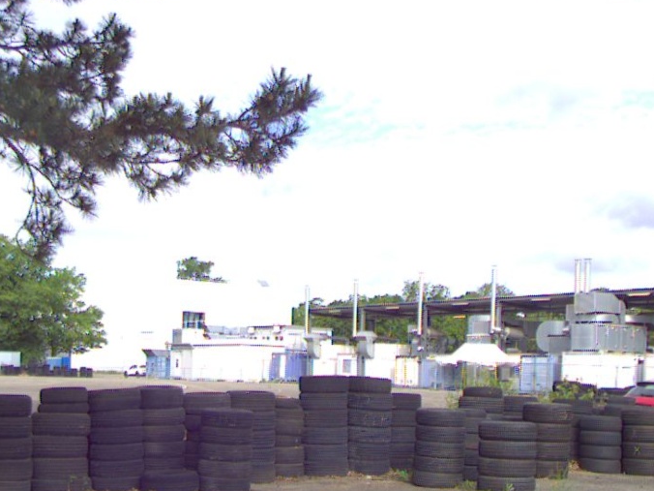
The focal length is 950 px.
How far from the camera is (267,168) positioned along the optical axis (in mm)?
7079

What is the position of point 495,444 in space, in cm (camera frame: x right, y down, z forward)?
(199, 228, 1149)

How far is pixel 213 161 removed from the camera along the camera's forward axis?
6.75 metres

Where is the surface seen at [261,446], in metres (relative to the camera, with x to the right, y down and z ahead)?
(-0.82, 2.39, 11.69)

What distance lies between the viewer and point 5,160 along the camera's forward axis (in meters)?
6.30

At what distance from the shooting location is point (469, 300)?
81793 mm

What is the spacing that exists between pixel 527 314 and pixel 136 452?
70.2 metres

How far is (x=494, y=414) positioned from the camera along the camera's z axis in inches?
555

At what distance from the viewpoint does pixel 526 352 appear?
6783 centimetres

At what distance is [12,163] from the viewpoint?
6.24 m

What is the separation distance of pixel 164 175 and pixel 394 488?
19.4ft

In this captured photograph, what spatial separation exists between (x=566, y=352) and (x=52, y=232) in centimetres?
6130

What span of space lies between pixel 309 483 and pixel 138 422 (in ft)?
7.02

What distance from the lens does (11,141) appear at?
21.0 ft

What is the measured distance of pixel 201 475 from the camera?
1059 centimetres

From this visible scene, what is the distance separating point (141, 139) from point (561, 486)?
6.82 meters

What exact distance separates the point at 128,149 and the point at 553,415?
29.9ft

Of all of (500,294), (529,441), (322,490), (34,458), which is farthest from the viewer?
(500,294)

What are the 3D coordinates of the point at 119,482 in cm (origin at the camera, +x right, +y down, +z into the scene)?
(-236, 257, 1043)

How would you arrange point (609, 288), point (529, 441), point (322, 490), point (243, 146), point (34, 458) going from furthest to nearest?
point (609, 288) > point (529, 441) > point (322, 490) > point (34, 458) > point (243, 146)

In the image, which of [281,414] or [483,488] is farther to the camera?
[281,414]

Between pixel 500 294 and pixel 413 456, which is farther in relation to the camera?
pixel 500 294
